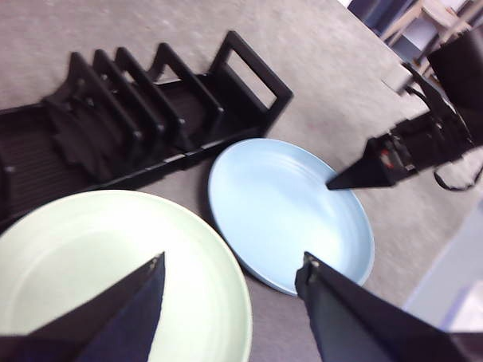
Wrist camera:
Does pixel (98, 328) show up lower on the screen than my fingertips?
yes

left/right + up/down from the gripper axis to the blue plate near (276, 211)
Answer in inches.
right 1.9 and down 3.7

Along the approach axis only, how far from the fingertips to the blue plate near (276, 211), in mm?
264

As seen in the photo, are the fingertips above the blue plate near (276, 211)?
no

